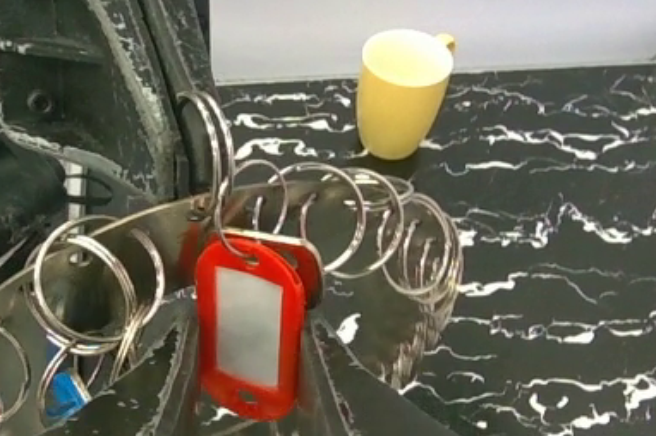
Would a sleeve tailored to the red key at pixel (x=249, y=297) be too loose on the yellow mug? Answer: No.
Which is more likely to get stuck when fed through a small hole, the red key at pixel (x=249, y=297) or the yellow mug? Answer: The yellow mug.
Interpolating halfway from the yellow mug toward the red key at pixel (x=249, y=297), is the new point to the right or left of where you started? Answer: Left.
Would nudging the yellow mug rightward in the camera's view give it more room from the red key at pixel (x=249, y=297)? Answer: Yes.
